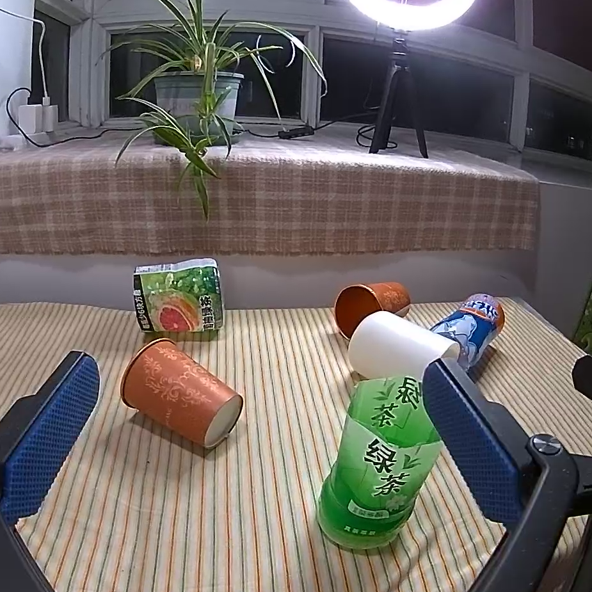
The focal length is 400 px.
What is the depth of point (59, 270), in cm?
50.9
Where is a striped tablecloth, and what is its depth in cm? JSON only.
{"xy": [192, 534], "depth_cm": 21.2}
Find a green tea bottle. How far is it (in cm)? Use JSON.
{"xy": [377, 473], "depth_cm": 17.0}
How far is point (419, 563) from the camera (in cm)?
18.3
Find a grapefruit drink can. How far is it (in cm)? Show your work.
Pixel: (179, 304)
Edges: (135, 304), (221, 296)
Size in the image = sqrt((221 - 135)^2 + (304 - 296)^2) = 86 px
True size: about 9.4 cm
Depth = focal length * true size / size in the image = 400 * 9.4 / 86 = 43.7 cm
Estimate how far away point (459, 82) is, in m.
1.23
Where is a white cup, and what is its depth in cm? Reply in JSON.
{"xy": [400, 345], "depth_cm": 33.5}
